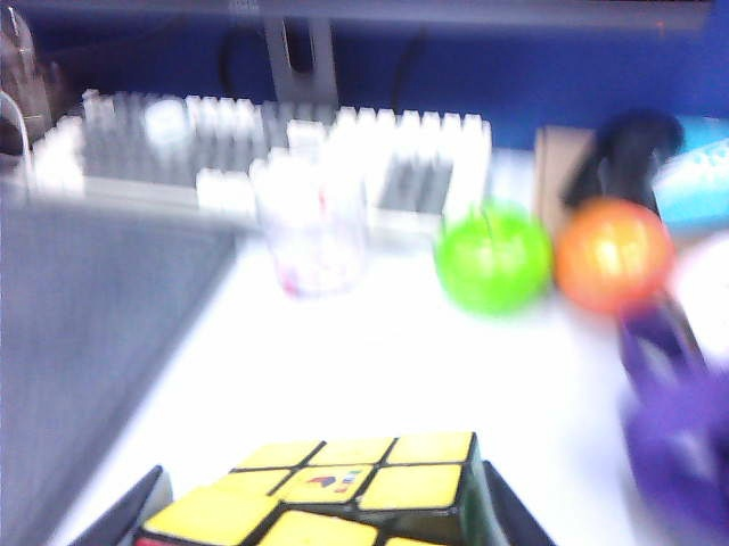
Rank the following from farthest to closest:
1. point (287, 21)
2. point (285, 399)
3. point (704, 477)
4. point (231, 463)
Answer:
point (287, 21) > point (285, 399) > point (231, 463) > point (704, 477)

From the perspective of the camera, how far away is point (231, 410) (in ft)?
1.085

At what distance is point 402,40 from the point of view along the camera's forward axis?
498 millimetres

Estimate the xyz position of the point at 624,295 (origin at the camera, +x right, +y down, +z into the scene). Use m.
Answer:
(0.165, 0.016, 0.338)

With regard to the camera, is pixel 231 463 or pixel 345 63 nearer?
pixel 231 463

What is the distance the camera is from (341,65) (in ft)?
1.710

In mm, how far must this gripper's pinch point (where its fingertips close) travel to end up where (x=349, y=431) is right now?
229

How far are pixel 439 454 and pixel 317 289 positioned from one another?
0.912 ft

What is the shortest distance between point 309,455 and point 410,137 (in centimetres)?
39.6

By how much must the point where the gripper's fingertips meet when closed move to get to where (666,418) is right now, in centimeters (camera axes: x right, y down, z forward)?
(15.3, 3.5, 15.8)

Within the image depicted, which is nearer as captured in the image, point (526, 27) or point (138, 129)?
point (526, 27)

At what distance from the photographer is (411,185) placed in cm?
43.9

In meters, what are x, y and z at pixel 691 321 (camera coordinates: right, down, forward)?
(0.175, 0.027, 0.285)

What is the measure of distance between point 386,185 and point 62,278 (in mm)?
266

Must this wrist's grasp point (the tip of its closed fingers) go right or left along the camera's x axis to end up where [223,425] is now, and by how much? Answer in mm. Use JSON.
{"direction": "left", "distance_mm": 82}

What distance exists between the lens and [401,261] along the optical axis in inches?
17.10

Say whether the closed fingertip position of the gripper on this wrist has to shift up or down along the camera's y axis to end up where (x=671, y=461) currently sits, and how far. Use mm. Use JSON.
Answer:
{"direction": "down", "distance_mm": 55}

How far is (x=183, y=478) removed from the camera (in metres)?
0.298

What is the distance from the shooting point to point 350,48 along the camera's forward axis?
20.14 inches

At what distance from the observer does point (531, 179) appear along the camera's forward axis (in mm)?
513

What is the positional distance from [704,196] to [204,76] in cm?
51.1

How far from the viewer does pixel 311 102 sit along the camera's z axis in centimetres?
52.9

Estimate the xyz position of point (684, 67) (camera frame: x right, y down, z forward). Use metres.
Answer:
(0.274, -0.178, 0.454)

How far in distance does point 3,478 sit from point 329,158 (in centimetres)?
33.2

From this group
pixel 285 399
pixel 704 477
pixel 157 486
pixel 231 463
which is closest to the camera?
pixel 157 486

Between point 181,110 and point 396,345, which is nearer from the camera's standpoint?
point 396,345

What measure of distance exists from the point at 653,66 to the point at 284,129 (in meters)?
0.340
